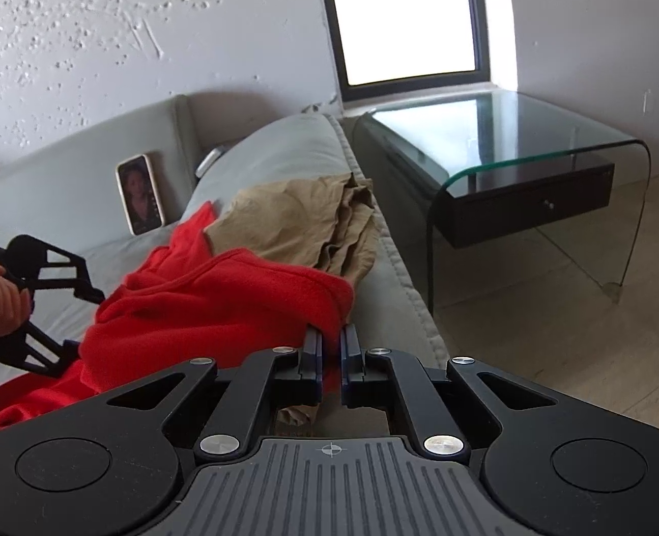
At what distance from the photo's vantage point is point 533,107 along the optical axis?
75.5cm

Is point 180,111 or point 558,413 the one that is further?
point 180,111

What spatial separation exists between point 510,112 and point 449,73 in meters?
0.295

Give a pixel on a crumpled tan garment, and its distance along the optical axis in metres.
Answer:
[307,217], 0.325 metres

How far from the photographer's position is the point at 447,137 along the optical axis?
0.672m

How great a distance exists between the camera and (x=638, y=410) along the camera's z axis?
54.4 centimetres

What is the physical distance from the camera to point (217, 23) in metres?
0.685

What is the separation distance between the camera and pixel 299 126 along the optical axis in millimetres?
650

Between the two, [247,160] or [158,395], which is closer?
[158,395]

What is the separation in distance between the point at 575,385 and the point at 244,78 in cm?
98.3

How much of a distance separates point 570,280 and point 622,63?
2.703ft

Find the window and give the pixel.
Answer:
(404, 3)

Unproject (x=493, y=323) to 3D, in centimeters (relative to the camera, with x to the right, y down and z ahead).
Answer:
(38.4, 13.4, 82.6)

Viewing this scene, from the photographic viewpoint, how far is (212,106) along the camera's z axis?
789 millimetres

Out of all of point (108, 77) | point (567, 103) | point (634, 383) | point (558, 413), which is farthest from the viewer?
point (567, 103)

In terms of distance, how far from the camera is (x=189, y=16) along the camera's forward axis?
0.661m

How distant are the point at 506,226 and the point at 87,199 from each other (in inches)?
33.25

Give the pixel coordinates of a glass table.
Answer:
[505, 141]

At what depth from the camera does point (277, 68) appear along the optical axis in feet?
2.526

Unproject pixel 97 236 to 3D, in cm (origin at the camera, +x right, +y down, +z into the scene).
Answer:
(-49.8, -6.2, 70.6)
